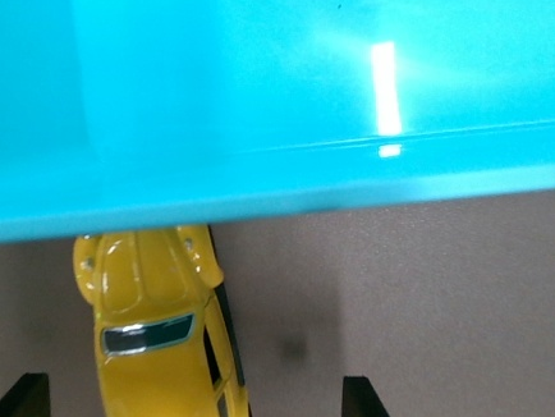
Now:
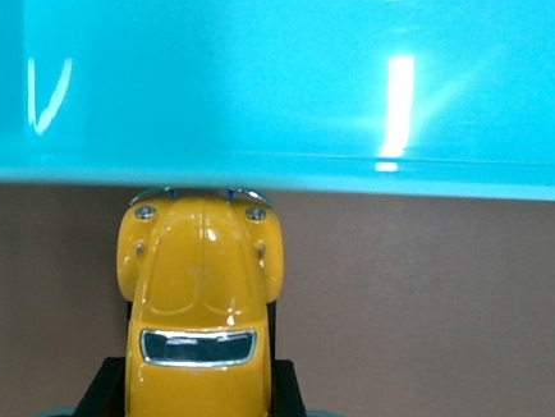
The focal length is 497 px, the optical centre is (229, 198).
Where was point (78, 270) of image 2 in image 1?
hidden
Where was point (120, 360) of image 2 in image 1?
on the gripper
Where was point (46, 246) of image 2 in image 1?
hidden
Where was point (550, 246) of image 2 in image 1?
out of view
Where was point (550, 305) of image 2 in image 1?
out of view
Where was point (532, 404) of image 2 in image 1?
out of view
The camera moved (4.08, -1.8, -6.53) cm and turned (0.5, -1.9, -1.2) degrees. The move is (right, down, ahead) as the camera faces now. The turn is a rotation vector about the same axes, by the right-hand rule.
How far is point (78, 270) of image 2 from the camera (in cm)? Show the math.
Match in image 1: hidden, so can't triangulate
Depth ≈ 24.0 cm
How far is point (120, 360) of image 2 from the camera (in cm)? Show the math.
Match in image 1: it moves with the camera, so can't triangulate
Depth ≈ 16.0 cm
